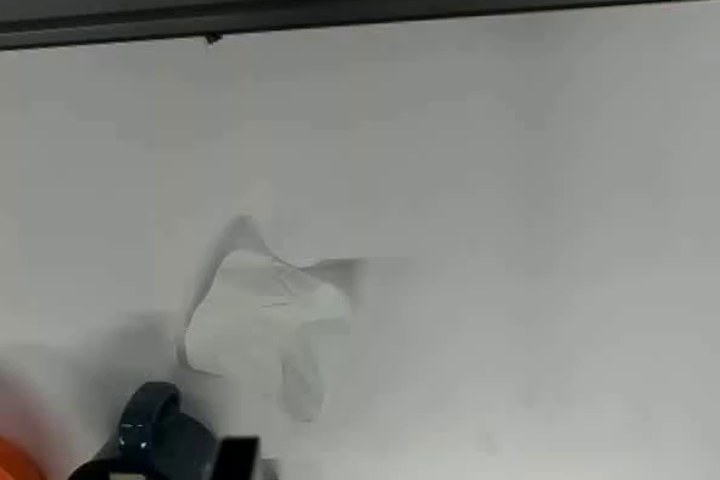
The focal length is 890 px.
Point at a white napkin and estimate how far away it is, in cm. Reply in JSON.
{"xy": [267, 318], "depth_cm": 67.1}
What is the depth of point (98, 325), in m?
0.704
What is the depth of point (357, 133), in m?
0.608
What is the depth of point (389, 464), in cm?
70.6
